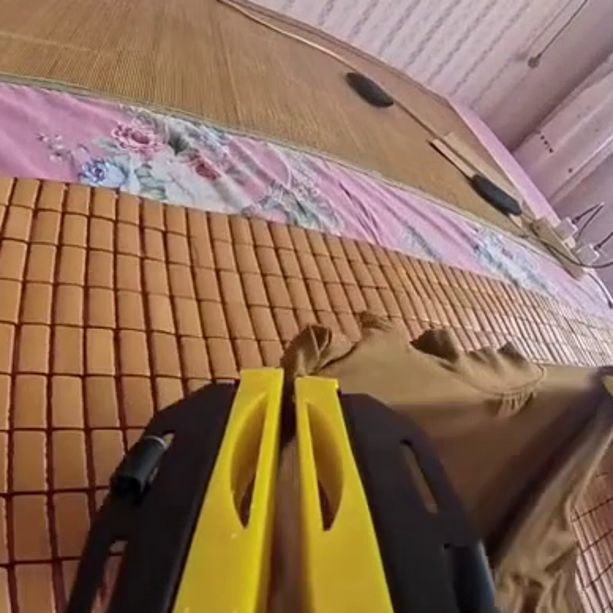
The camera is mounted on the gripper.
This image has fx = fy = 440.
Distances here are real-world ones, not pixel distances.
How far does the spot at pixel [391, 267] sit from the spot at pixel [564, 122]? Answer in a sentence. Measured point to point, the spot at pixel [564, 122] and the spot at pixel [391, 267] are 160.1 cm apart.
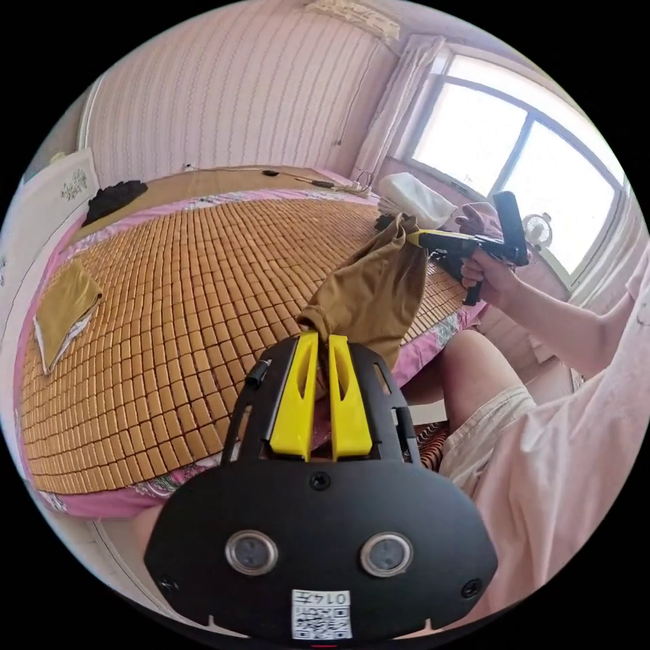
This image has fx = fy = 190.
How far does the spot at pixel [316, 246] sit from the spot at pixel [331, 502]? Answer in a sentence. Measured point to point, the spot at pixel [331, 502] and the spot at pixel [316, 246] are 60.5 cm apart.
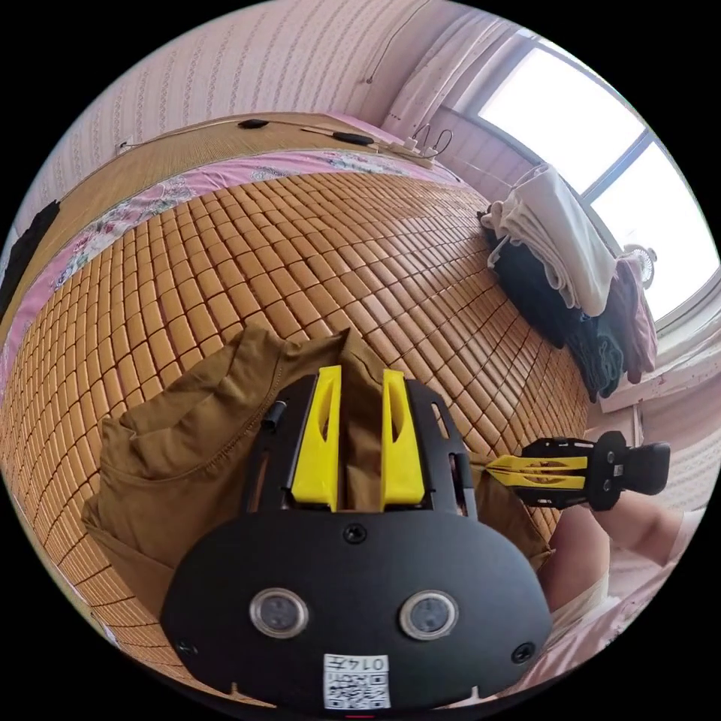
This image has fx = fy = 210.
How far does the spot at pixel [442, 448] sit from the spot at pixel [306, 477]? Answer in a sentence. Measured point to point, the spot at pixel [306, 477] and the spot at pixel [442, 448] are 5.1 cm apart.
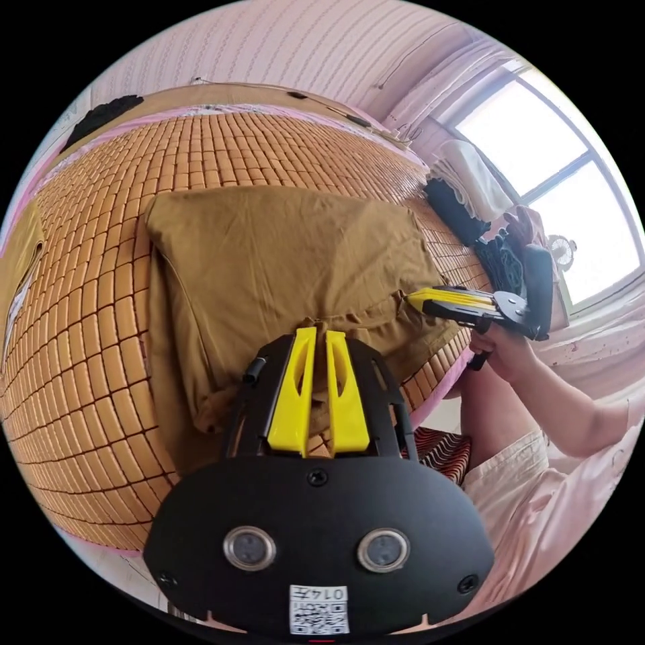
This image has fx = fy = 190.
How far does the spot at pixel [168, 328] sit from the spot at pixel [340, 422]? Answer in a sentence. Measured point to point, the spot at pixel [340, 422] and the spot at pixel [168, 328] are 16.3 cm apart.
